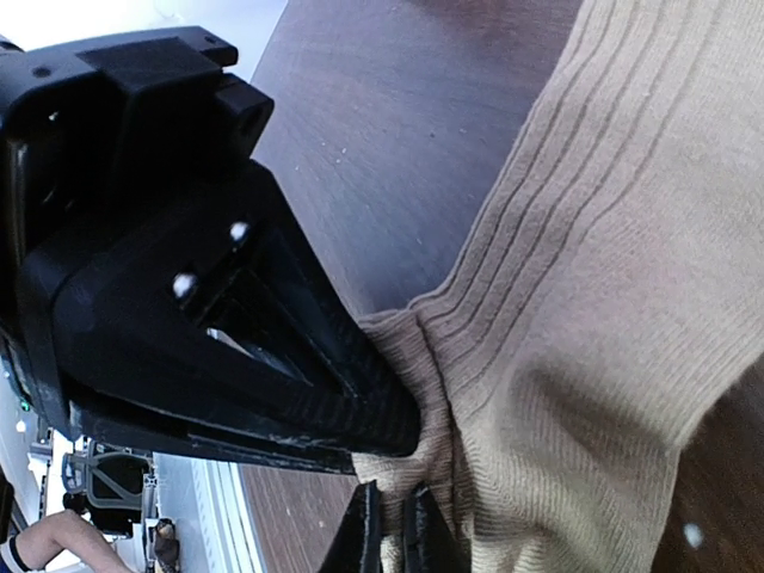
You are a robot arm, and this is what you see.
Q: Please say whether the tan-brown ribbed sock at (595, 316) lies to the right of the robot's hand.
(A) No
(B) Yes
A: B
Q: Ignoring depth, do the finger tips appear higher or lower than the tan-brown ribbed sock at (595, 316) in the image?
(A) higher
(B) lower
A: B
